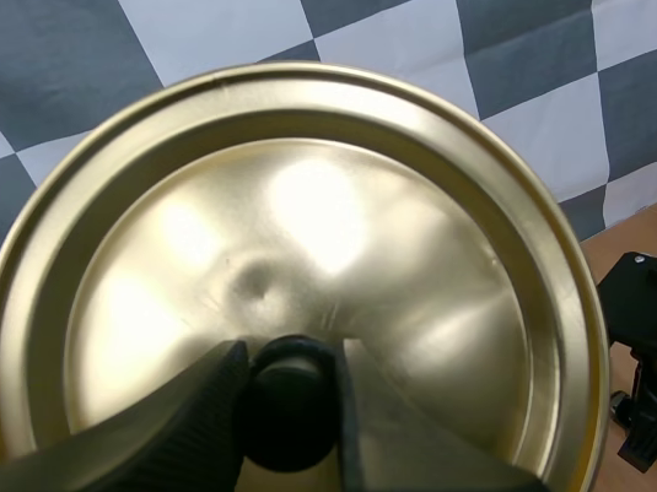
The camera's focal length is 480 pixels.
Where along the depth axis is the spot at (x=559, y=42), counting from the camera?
530 mm.
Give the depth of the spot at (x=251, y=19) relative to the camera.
460 mm.
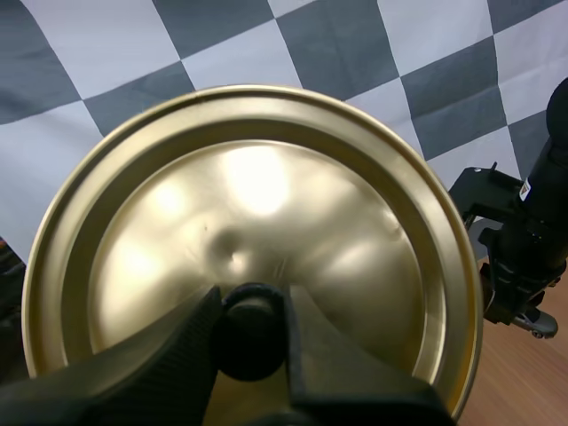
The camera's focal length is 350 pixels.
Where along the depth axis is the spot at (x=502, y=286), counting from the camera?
314 mm.
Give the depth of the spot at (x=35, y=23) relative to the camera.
490 mm.
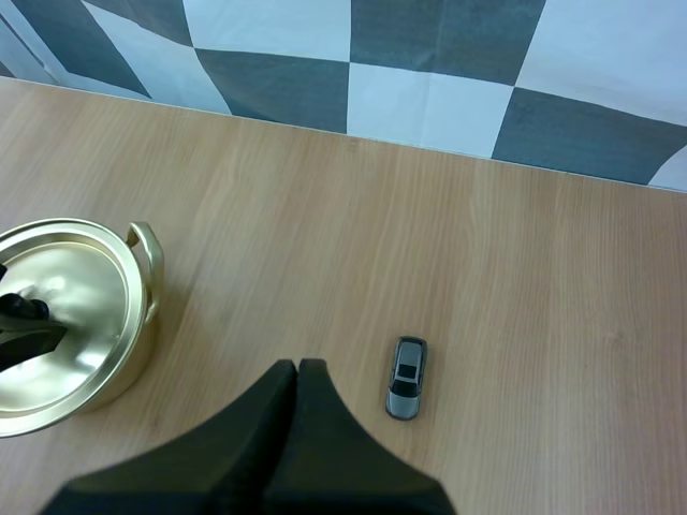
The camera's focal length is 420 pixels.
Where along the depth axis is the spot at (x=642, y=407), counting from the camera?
334 mm.
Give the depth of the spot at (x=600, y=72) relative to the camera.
330 mm.
